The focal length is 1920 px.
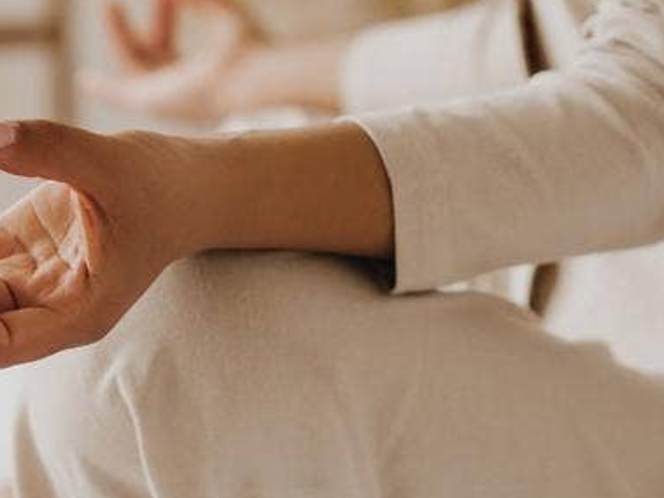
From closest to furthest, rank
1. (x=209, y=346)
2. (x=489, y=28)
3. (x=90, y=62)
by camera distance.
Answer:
(x=209, y=346) → (x=489, y=28) → (x=90, y=62)

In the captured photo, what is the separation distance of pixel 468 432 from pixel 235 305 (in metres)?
0.10

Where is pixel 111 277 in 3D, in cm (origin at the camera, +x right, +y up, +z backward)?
(-7, -1, -62)

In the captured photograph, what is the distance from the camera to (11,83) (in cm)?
245

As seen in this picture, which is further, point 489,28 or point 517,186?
point 489,28

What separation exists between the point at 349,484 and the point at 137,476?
0.08 metres

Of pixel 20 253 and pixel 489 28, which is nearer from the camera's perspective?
pixel 20 253

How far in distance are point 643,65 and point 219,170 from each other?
18 cm

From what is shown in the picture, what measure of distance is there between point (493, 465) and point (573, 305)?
25 cm

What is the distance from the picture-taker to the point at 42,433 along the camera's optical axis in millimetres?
704

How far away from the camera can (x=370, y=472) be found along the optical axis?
682 mm

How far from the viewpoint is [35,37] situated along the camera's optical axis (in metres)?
2.38

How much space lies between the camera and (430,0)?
91.7 inches

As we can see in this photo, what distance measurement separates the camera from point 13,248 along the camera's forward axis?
67 centimetres

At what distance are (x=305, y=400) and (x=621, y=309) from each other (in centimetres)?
29

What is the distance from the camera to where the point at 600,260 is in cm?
92

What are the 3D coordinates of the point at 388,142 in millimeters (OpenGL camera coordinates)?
(20, 38, -695)

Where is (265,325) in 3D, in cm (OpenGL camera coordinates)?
(-2, -3, -67)

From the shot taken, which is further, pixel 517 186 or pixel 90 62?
pixel 90 62

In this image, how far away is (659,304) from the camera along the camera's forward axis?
35.3 inches

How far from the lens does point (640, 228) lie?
2.44 ft

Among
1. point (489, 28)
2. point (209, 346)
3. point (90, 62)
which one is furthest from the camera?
point (90, 62)
